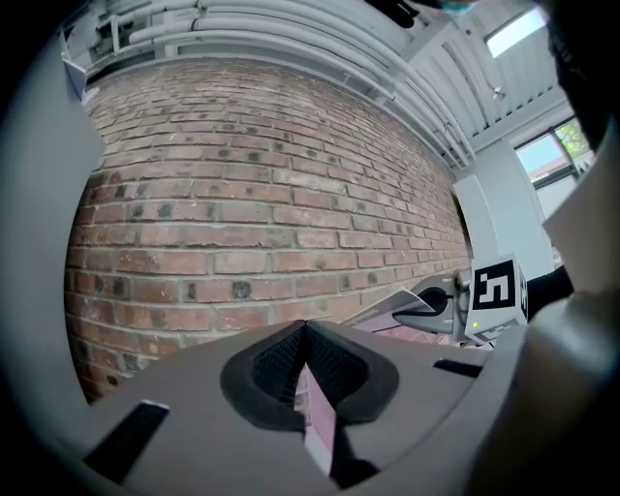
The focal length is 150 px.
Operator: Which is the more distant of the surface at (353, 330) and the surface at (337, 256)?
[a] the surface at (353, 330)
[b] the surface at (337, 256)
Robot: b
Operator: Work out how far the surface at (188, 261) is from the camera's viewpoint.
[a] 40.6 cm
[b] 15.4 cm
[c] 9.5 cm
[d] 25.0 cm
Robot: d
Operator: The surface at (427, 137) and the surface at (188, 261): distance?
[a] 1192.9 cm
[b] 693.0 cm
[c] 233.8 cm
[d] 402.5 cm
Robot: c
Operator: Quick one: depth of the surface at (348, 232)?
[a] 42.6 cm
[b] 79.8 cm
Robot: a
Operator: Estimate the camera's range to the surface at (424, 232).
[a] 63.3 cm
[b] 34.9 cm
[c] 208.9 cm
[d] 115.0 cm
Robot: a
